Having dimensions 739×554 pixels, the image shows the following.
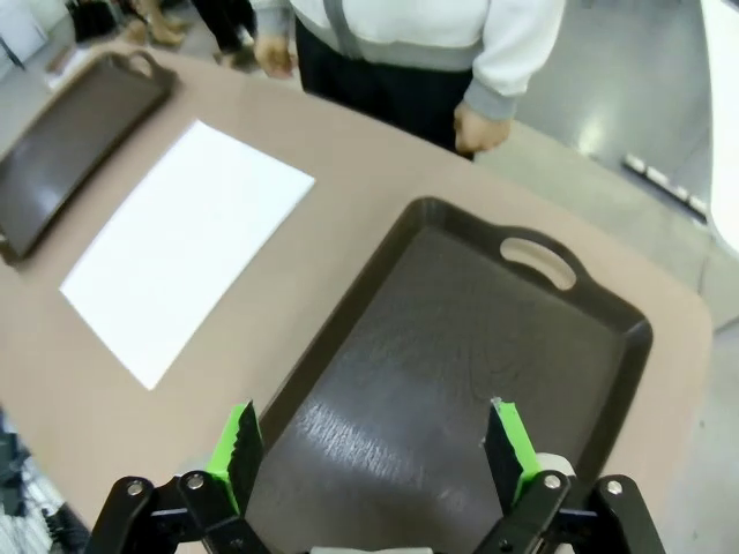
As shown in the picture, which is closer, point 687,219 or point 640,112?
point 687,219

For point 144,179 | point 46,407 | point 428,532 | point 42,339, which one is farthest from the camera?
point 144,179

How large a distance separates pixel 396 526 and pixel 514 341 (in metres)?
0.202

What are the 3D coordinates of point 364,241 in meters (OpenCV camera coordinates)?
(-0.008, -0.046, 0.433)

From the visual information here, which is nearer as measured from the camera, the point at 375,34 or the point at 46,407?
the point at 46,407

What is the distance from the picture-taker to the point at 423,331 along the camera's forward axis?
15.24 inches

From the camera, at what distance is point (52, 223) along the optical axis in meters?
0.471

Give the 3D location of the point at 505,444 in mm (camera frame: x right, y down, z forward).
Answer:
(39, 47, 113)

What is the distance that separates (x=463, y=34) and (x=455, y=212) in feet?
0.877

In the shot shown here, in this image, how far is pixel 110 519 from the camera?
0.232 feet

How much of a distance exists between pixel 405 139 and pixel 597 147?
1555 millimetres

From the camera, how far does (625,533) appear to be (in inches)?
2.64

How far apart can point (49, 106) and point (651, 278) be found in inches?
39.39

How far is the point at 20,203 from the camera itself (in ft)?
1.616

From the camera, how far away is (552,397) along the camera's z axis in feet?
1.163

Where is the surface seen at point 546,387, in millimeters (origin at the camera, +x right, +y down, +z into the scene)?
(163, 94, 359)

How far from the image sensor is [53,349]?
0.404 metres

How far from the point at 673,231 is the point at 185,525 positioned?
191.1 centimetres

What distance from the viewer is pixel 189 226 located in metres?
0.453

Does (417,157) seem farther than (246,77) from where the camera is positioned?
No

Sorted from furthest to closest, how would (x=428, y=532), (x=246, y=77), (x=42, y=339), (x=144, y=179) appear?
1. (x=246, y=77)
2. (x=144, y=179)
3. (x=42, y=339)
4. (x=428, y=532)

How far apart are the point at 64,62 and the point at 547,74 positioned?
10.369 ft

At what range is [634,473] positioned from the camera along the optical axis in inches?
12.77
